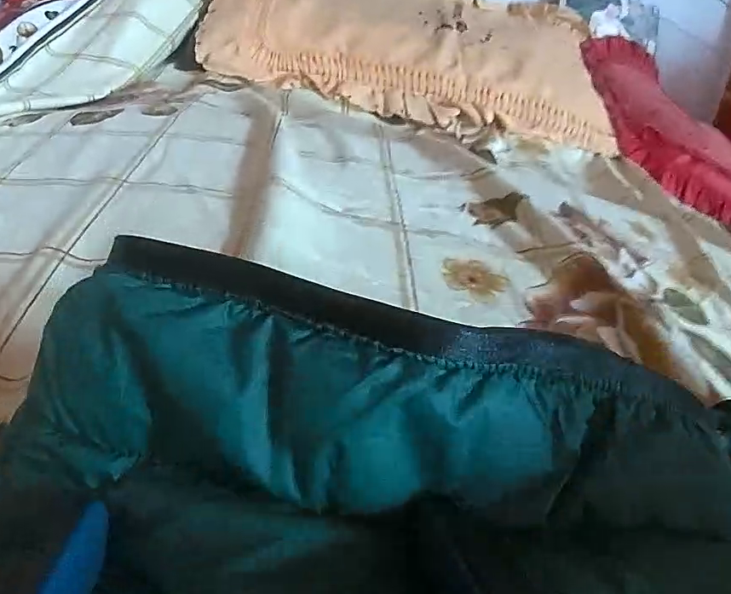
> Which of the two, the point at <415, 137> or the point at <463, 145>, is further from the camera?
point at <463, 145>
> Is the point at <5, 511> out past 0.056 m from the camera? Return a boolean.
True
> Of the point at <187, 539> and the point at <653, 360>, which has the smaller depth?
point at <187, 539>
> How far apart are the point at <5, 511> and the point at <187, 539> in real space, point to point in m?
0.041
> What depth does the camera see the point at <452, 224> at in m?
0.380
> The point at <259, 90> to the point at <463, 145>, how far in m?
0.278
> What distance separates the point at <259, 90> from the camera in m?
0.640
